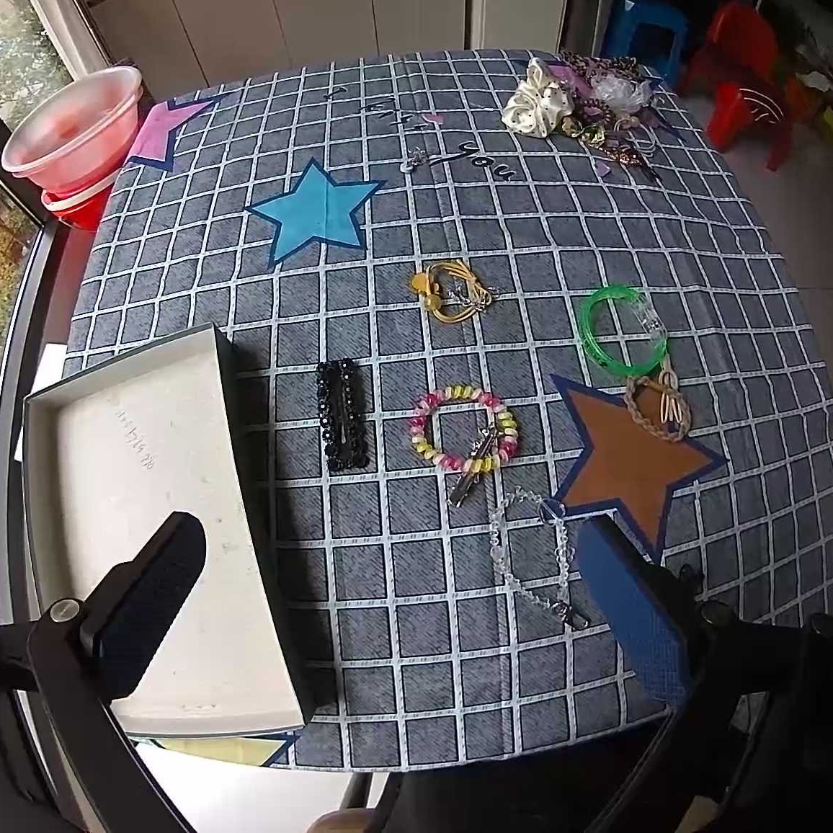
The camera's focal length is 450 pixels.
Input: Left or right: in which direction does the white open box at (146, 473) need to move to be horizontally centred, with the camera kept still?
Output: right
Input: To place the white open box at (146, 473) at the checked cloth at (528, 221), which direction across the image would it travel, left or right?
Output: right
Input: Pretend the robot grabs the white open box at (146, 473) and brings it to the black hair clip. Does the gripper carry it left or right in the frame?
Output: right
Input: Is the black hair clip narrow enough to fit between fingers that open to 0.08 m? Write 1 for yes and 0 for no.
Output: 1
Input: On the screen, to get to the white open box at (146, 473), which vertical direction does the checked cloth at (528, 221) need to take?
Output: down
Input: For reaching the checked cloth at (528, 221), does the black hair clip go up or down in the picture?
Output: up
